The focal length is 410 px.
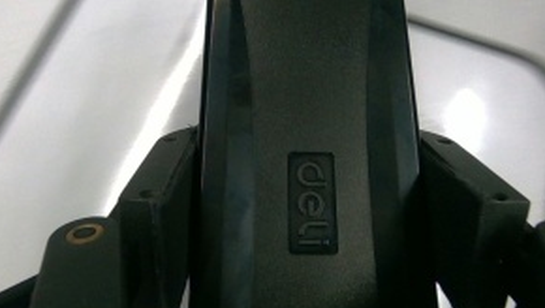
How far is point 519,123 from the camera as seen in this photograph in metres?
0.12

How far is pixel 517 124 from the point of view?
0.396 feet

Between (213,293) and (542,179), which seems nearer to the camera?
(213,293)

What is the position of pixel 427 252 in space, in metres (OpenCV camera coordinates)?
(0.028, 0.018, 0.075)

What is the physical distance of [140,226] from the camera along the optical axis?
6.3 cm

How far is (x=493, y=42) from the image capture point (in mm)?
130

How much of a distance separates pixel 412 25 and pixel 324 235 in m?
0.09

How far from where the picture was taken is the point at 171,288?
0.227ft

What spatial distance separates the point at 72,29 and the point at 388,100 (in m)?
0.10

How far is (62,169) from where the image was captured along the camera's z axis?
116 millimetres

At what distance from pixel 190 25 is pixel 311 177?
0.250ft

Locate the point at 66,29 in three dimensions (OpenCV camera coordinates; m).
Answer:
(-0.067, -0.040, 0.128)

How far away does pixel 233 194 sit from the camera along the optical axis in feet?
0.25

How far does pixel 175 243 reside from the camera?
6.9 cm

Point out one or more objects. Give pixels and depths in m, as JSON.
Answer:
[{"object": "black eraser", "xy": [301, 153], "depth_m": 0.079}]

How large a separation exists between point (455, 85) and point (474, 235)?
0.07m

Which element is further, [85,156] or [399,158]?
[85,156]

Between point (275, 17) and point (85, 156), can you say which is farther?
point (85, 156)
